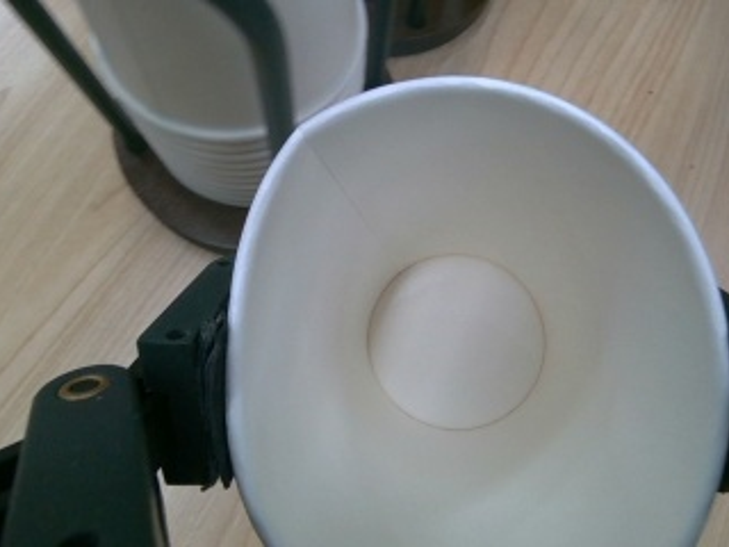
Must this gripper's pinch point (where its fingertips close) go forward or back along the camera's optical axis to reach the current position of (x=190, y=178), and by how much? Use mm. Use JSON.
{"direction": "forward", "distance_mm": 53}

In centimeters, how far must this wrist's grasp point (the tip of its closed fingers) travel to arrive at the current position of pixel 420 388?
2.6

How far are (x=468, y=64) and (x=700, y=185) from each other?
112 mm

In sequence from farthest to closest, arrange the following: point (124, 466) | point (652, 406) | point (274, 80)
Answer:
point (274, 80) → point (652, 406) → point (124, 466)

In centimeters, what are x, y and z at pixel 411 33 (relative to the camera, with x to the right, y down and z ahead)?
(1.9, -9.9, 20.3)

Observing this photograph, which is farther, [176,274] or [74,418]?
[176,274]

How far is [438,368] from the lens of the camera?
126 mm

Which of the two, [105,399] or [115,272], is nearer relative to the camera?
[105,399]

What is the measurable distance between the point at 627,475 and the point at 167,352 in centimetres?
7.1

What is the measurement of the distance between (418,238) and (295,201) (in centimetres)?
4.2

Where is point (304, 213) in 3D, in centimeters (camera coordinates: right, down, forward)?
(-1.0, -1.0, 8.2)

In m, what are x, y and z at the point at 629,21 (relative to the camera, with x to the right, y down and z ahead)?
(0.124, -0.118, 0.224)

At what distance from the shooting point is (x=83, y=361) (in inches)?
6.88

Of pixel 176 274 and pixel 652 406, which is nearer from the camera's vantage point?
pixel 652 406

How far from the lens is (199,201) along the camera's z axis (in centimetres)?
17.9

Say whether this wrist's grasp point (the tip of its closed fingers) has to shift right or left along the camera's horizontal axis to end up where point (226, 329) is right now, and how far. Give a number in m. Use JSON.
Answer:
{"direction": "left", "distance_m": 0.036}

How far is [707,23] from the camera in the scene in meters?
0.226

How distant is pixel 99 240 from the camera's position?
186 mm

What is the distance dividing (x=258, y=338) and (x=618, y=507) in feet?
0.202

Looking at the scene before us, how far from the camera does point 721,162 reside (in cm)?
20.6

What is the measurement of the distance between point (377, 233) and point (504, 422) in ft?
0.180

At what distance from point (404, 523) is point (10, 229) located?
180 millimetres

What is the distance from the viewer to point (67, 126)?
0.197 metres

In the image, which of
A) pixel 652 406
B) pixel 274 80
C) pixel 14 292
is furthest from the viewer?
pixel 14 292

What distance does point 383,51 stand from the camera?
0.572ft

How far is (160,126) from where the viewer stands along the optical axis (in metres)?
0.134

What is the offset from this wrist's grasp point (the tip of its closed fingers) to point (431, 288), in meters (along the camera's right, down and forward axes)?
(0.002, -0.004, 0.016)
